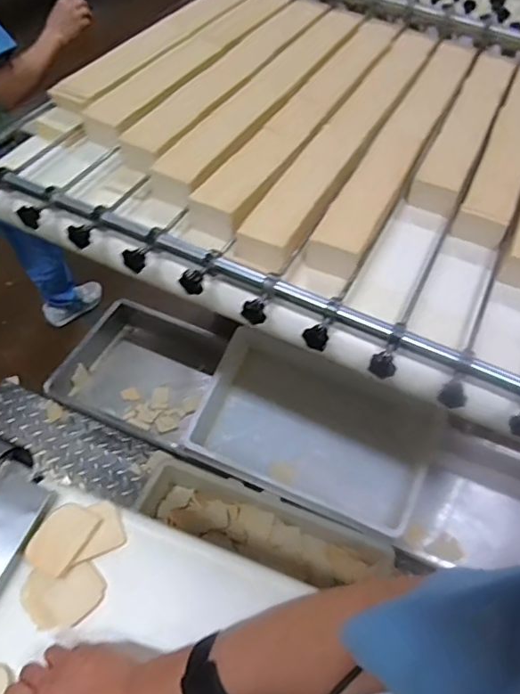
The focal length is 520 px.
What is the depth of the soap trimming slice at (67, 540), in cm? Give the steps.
Opposite edges: (82, 506), (37, 570)
Real size ≈ 8.7 cm
Apparent size = √((82 − 37)² + (570 − 506)²) = 78 px
Distance = focal length × real size / apparent size = 520 × 8.7 / 78 = 58.0 cm
